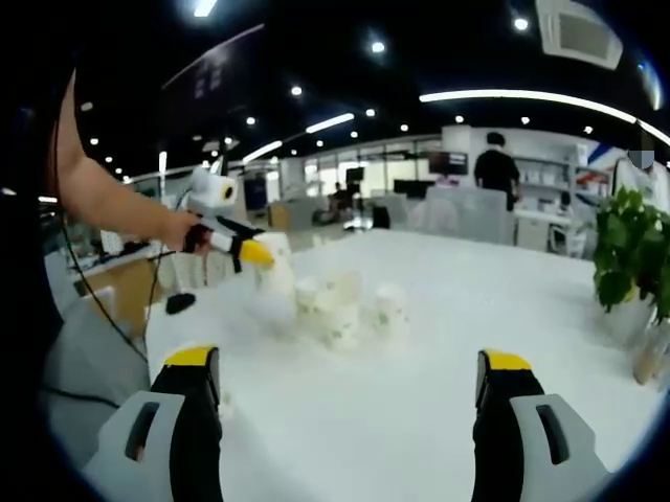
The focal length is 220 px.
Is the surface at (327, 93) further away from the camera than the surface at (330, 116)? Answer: no
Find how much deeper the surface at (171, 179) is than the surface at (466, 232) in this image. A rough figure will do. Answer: approximately 3.5 m
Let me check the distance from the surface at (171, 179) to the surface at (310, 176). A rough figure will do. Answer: approximately 4.1 m
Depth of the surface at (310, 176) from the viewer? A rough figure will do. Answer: approximately 5.6 m
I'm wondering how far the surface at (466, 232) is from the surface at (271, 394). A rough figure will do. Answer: approximately 1.1 m
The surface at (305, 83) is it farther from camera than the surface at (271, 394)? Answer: yes
